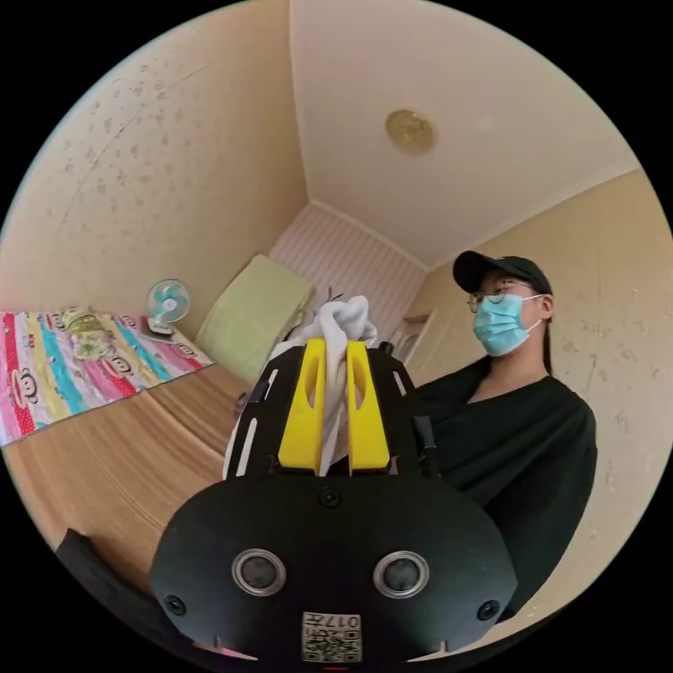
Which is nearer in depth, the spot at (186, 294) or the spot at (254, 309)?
the spot at (186, 294)
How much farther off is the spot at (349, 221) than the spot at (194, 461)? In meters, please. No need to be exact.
2.3 metres
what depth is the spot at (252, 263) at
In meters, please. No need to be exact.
2.4 metres
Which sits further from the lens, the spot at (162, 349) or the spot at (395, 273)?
the spot at (395, 273)
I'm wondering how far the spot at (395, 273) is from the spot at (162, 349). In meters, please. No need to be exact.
3.1 metres
